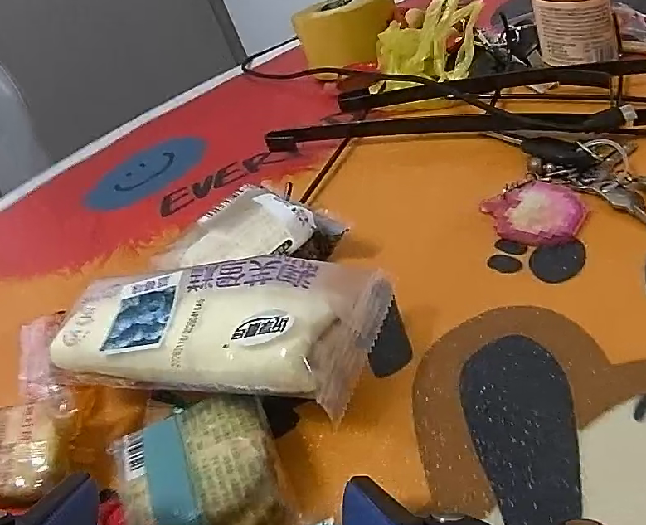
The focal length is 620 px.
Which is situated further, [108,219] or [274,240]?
[108,219]

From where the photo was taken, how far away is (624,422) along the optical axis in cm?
17.1

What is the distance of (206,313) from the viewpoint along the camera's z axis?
7.95 inches

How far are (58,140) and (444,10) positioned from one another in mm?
1751

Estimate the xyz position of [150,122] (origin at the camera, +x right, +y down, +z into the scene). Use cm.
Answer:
(-14.7, -12.6, 52.4)

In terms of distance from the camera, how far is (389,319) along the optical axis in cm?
23.7

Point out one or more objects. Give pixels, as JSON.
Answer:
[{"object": "teal band", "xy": [174, 485]}]

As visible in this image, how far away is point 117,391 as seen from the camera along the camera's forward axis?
0.761 feet

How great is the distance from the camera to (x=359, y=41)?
17.00 inches

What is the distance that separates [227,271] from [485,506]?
115mm

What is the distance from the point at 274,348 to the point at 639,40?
13.74 inches

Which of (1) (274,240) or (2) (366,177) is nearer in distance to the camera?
(1) (274,240)

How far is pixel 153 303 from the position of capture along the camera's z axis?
0.219 meters

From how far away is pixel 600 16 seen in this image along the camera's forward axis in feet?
1.071

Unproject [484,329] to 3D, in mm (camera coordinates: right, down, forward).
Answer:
(59, 23, 219)

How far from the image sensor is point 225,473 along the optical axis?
0.560ft

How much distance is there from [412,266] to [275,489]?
0.394 feet

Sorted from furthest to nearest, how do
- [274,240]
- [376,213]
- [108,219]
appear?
[108,219], [376,213], [274,240]
